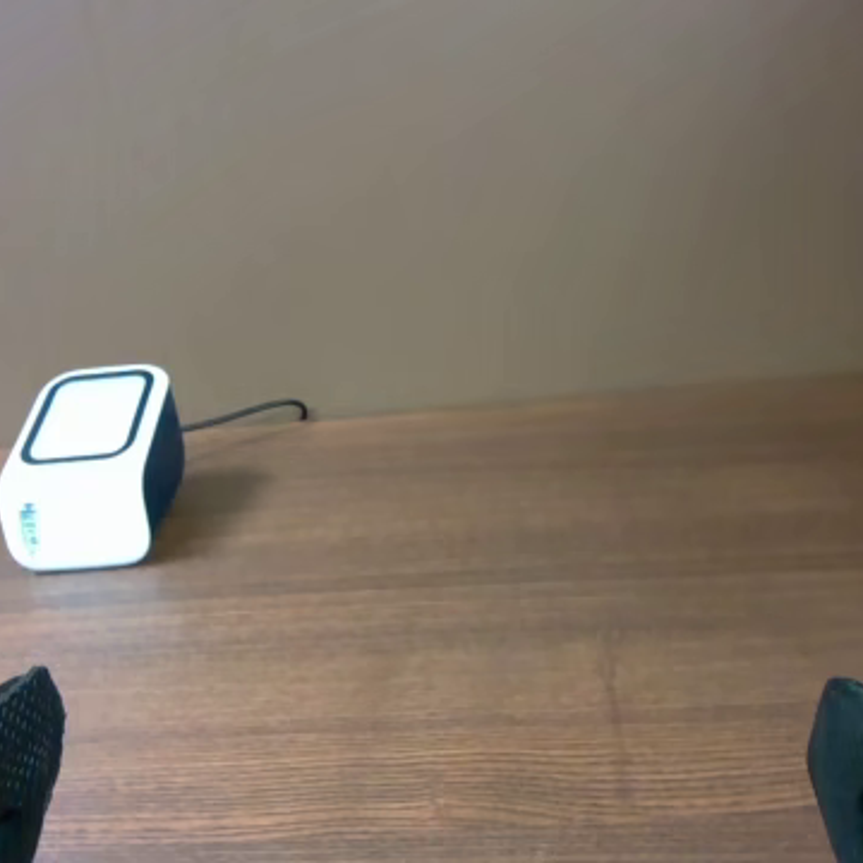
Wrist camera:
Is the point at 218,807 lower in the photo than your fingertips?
yes

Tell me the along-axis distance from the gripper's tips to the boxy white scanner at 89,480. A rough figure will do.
approx. 33 cm

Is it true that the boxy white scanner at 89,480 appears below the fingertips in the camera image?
no

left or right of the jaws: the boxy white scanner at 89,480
left

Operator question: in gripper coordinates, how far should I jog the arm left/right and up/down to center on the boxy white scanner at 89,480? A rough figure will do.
left: 21 cm, down: 15 cm

